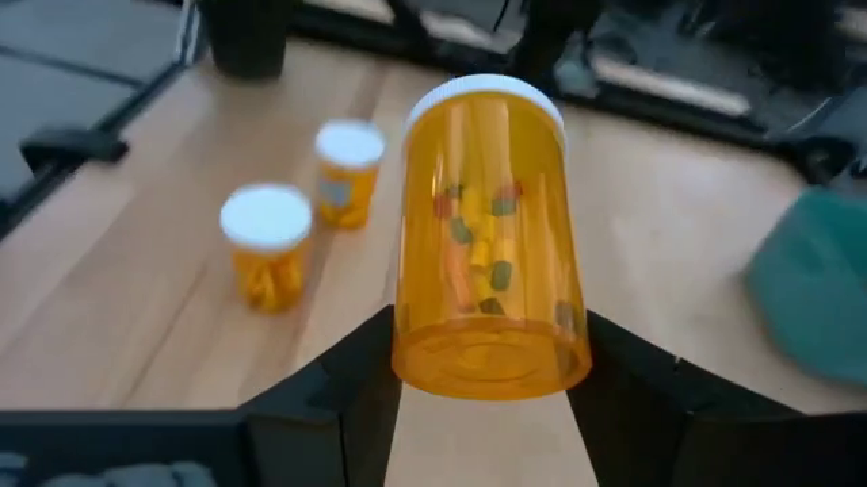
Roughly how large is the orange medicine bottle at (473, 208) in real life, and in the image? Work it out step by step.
Physical size ≈ 7.6 cm
Edge pixels: (458, 78), (496, 399)
Size in the image = √((496 - 458)² + (399 - 78)²) = 323 px
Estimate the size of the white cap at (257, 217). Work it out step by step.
Physical size ≈ 4.4 cm
Edge pixels: (221, 217), (310, 217)
Size in the image = 310 - 221 = 89 px
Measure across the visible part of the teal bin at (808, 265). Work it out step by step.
Physical size ≈ 14.0 cm
Edge pixels: (806, 194), (806, 368)
Size in the image = 368 - 194 = 174 px
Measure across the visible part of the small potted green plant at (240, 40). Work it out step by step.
Physical size ≈ 6.5 cm
Edge pixels: (210, 40), (285, 40)
Size in the image = 285 - 210 = 75 px
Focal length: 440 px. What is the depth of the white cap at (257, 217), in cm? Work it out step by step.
Depth = focal length · physical size / size in the image = 440 · 4.4 / 89 = 21.8 cm
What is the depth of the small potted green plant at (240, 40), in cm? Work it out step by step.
Depth = focal length · physical size / size in the image = 440 · 6.5 / 75 = 38.1 cm
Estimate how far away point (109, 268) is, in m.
0.260
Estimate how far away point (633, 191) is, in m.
0.450
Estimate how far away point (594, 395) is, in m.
0.084
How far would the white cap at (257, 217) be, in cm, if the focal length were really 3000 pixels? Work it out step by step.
Depth = focal length · physical size / size in the image = 3000 · 4.4 / 89 = 148.3 cm
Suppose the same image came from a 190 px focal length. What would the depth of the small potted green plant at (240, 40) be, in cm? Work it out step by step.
Depth = focal length · physical size / size in the image = 190 · 6.5 / 75 = 16.5 cm
